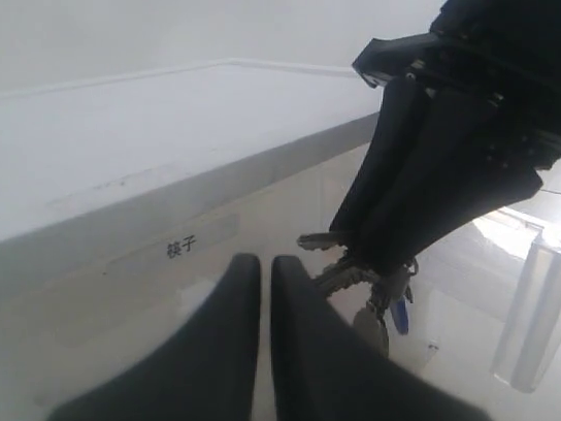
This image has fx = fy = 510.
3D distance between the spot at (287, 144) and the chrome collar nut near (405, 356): Not visible.
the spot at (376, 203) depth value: 0.191 m.
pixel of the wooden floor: Not in frame.
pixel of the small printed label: (179, 248)
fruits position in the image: Fruits not visible.
